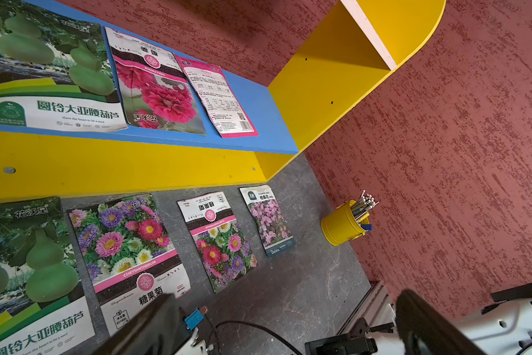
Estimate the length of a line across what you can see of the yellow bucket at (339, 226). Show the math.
True span ≈ 10.8 cm
Edge pixels: (322, 231), (354, 219)
Span in the image = √((354 − 322)² + (231 − 219)²) = 34 px
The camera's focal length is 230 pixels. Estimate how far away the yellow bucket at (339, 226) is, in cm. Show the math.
Distance = focal length × true span ÷ span in the image = 230 × 10.8 ÷ 34 = 73.1 cm
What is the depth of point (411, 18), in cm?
41.4
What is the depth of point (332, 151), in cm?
90.2
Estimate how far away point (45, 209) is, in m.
0.296
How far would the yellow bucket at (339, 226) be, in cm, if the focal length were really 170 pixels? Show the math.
Distance = focal length × true span ÷ span in the image = 170 × 10.8 ÷ 34 = 54.0 cm
